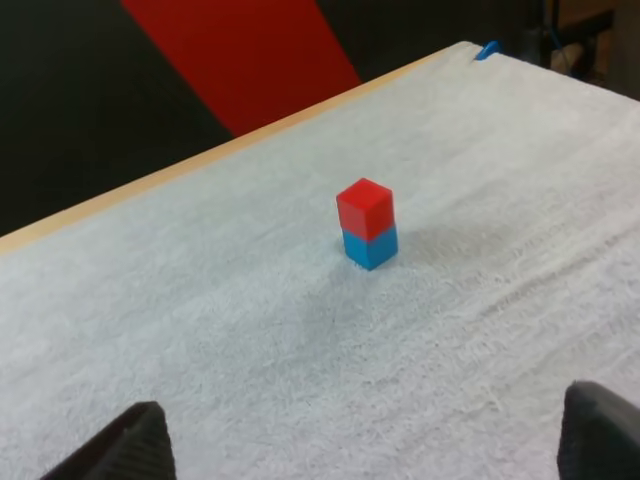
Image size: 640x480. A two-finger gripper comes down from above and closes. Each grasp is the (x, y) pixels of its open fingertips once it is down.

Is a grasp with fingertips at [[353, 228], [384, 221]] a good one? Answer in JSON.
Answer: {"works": false, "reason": "too_narrow"}

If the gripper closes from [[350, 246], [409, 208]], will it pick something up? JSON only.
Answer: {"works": true}

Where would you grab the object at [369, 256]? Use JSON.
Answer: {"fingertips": [[340, 242], [396, 200]]}

